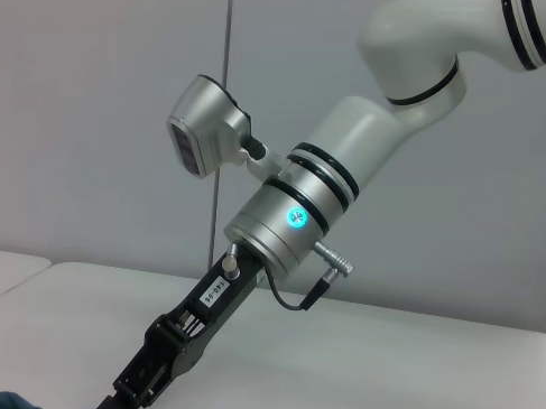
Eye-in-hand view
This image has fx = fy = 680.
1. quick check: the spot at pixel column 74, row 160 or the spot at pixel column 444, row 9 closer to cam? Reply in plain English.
Going with the spot at pixel column 444, row 9.
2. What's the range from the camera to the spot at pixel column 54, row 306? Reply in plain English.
It's about 693mm away.
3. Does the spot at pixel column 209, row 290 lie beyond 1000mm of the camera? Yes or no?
no
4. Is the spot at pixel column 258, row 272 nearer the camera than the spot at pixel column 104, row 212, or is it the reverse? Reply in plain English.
The nearer one is the spot at pixel column 258, row 272.
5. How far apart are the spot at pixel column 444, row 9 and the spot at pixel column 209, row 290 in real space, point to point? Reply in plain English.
Estimated: 250mm.
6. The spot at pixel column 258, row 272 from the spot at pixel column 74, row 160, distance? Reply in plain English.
About 424mm.
